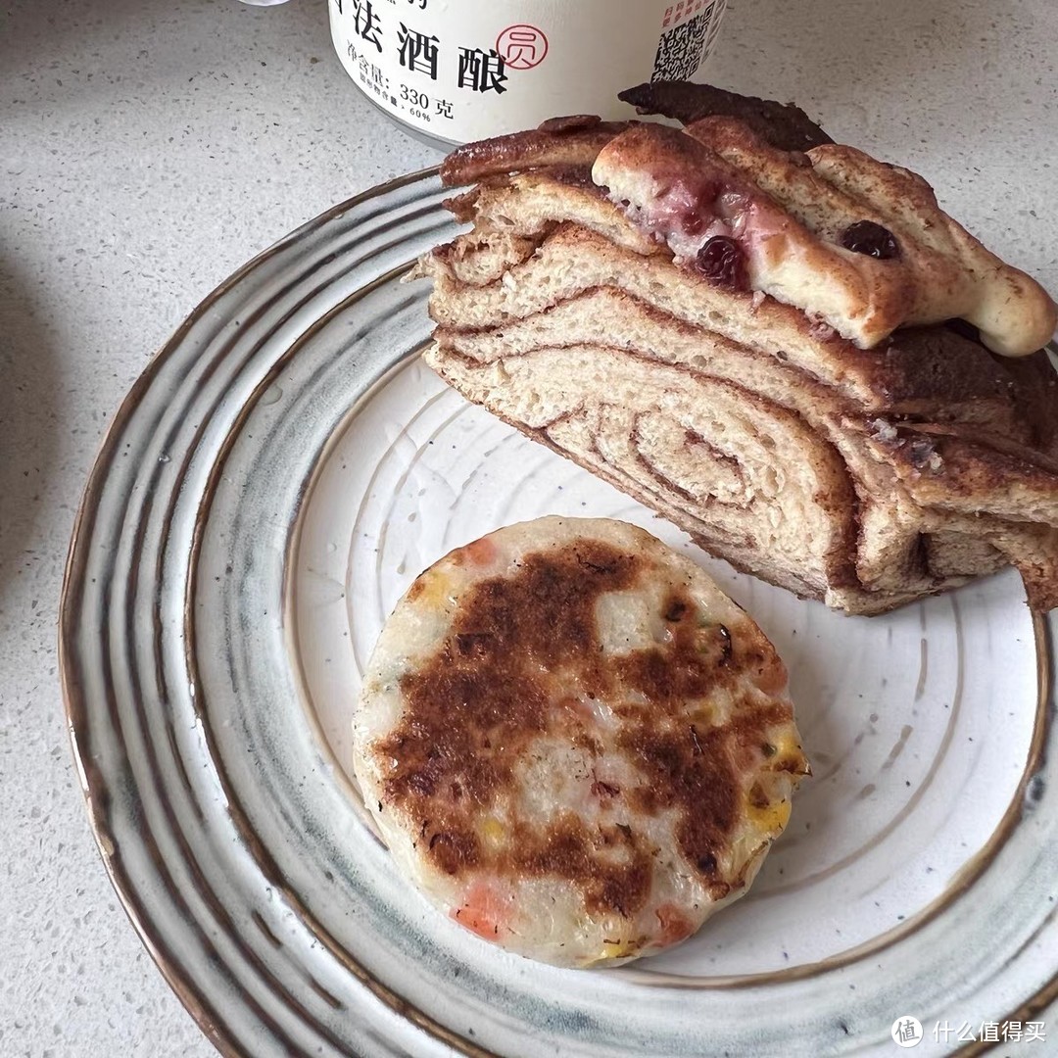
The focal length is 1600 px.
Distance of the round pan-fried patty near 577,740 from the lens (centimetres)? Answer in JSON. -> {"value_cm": 29.4}
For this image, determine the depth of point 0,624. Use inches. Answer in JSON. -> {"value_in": 12.8}
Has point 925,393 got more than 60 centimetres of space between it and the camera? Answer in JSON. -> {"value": false}
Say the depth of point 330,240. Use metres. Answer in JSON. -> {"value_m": 0.361}
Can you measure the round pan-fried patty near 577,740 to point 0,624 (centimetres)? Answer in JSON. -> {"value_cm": 12.2}
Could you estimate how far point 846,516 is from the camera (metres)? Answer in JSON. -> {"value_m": 0.314}
